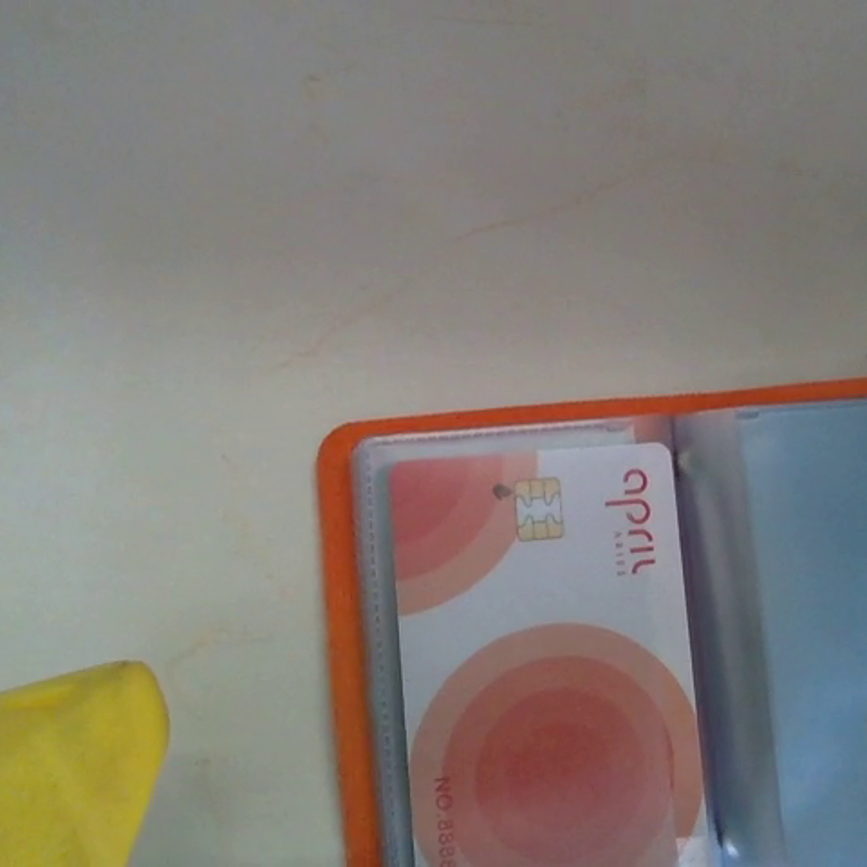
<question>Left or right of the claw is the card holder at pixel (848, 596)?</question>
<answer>Right</answer>
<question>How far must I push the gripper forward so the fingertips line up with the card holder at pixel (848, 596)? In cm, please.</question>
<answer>About 4.5 cm</answer>
